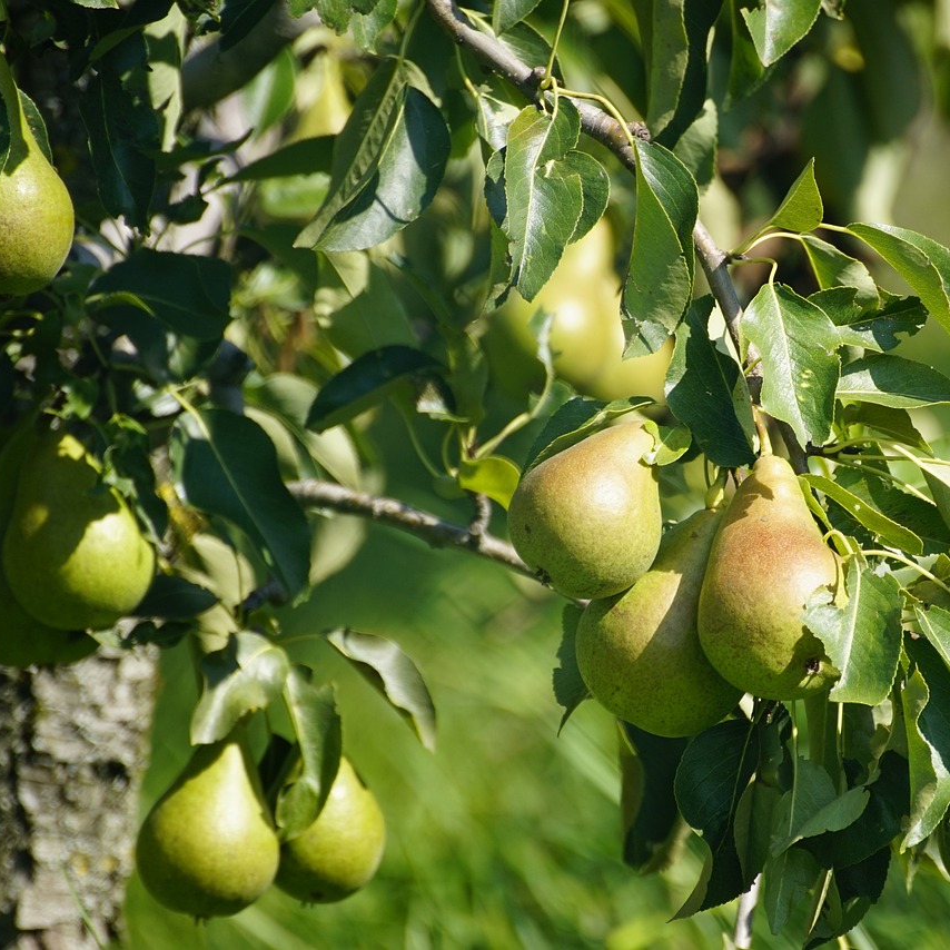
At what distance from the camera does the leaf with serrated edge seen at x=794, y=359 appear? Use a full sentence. From where the picture was taken, the leaf with serrated edge seen at x=794, y=359 is about 73.5 centimeters away.
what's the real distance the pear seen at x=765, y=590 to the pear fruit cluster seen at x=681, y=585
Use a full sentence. The distance from the pear seen at x=765, y=590 to the pear fruit cluster seen at x=681, y=585 is 5.4 centimeters.
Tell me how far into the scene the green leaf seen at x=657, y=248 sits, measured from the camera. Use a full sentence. In this image, the depth of the green leaf seen at x=657, y=248 is roughly 75.0 centimeters.
